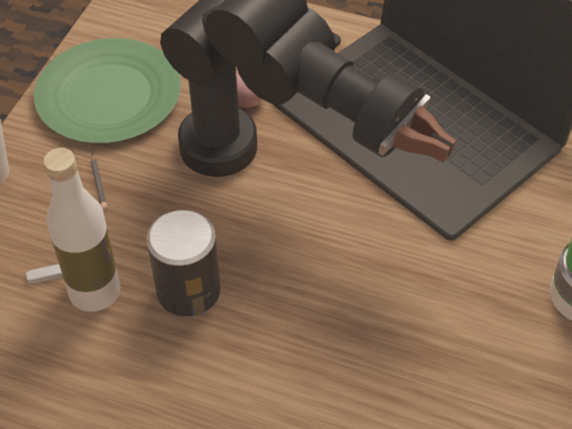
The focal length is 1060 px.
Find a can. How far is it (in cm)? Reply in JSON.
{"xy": [184, 263], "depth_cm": 111.6}
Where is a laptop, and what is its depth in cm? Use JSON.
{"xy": [475, 98], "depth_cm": 139.1}
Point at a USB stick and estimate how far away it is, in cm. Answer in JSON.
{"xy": [44, 273], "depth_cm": 122.8}
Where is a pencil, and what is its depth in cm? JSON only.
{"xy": [98, 183], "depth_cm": 131.4}
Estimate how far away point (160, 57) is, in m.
1.442
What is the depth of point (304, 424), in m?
1.117
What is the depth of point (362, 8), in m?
2.637
